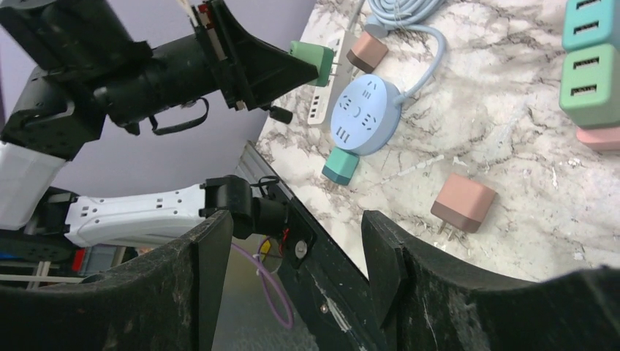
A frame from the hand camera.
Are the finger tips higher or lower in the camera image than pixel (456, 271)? higher
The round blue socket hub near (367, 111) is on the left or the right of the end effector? right
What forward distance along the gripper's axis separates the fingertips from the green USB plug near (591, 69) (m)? 0.091 m
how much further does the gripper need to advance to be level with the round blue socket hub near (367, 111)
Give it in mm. 253 mm
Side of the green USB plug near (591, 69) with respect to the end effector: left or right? right
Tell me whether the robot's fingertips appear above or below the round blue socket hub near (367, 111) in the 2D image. below
